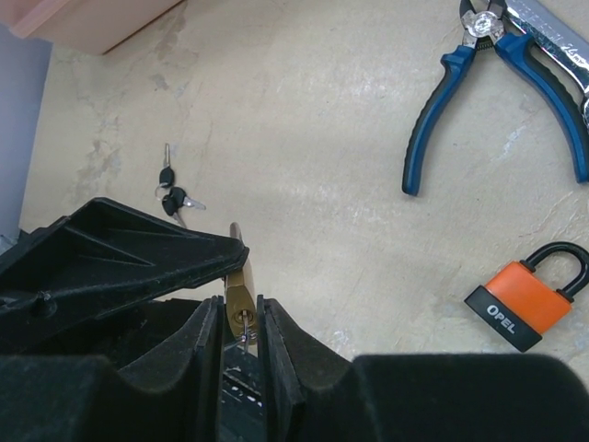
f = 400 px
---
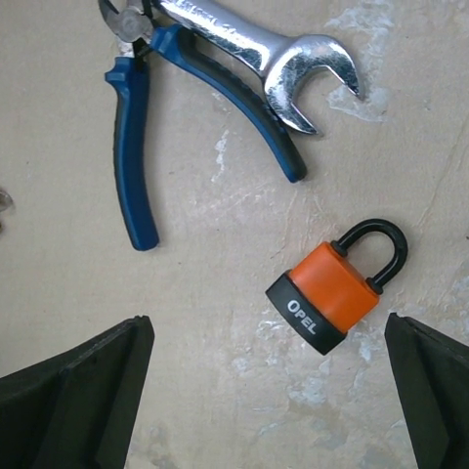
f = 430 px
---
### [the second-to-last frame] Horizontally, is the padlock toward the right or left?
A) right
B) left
A)

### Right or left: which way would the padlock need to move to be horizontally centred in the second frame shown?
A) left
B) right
A)

